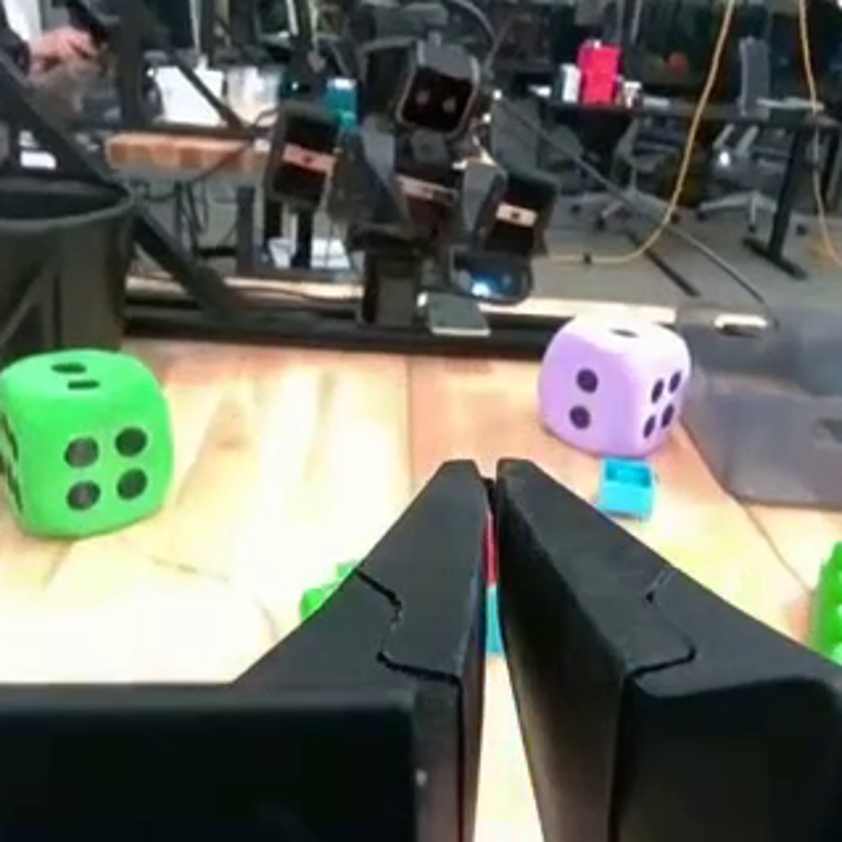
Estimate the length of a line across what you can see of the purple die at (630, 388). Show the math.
Real size ≈ 9.9 cm
Endpoints: (539, 381), (681, 393)
Size in pixels = √((681 - 539)² + (393 - 381)²) = 143 px
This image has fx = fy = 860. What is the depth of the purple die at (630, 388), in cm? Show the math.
Distance = focal length · real size / size in pixels = 860 · 9.9 / 143 = 59.5 cm
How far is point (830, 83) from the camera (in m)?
4.630
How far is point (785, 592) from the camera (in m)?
0.472
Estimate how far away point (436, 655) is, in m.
0.061
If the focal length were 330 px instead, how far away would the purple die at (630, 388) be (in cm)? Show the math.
Distance = focal length · real size / size in pixels = 330 · 9.9 / 143 = 22.8 cm
